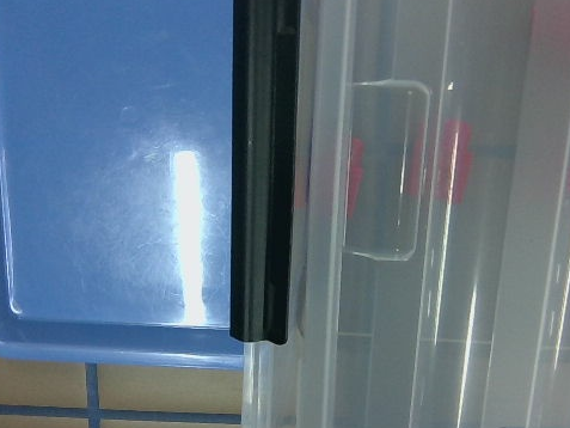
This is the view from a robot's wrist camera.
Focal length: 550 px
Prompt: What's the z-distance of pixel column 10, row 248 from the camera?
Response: About 434 mm.

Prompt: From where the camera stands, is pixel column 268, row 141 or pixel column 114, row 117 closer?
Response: Pixel column 268, row 141.

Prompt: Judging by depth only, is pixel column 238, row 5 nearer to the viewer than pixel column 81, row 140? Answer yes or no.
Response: Yes.

